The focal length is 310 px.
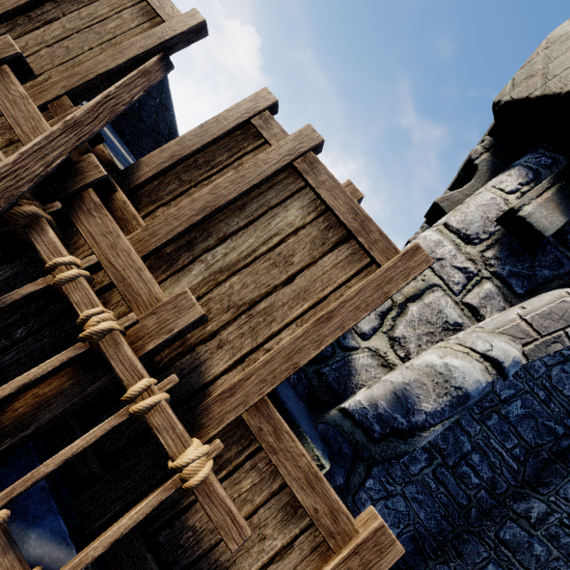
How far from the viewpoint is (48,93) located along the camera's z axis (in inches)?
86.2

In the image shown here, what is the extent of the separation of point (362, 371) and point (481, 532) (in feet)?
16.5

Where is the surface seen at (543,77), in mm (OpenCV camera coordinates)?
(1996, -1603, 2488)

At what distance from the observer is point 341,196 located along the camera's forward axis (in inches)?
75.0

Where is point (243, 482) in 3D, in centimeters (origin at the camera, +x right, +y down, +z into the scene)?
(-21, 98, 149)

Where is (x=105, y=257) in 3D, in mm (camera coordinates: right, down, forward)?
(-895, -133, 1514)

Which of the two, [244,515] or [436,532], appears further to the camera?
[436,532]

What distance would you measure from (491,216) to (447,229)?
1.05 ft

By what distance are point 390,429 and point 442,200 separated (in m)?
2.14

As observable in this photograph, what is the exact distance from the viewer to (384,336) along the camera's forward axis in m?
2.37

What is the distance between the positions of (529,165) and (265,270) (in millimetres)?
2370

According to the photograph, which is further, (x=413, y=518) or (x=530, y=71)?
(x=413, y=518)

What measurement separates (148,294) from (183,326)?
0.25m

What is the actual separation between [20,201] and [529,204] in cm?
306

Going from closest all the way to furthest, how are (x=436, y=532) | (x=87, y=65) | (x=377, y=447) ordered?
(x=377, y=447) < (x=87, y=65) < (x=436, y=532)

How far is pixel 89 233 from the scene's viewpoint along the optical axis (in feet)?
5.06

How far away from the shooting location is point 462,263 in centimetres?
241

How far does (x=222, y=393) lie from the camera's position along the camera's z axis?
60.9 inches

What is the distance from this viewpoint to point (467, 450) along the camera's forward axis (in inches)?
217

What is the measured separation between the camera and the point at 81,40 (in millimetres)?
2391

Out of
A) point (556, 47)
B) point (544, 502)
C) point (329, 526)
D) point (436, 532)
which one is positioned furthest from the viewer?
point (436, 532)

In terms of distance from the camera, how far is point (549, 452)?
533 centimetres

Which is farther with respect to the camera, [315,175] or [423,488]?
[423,488]
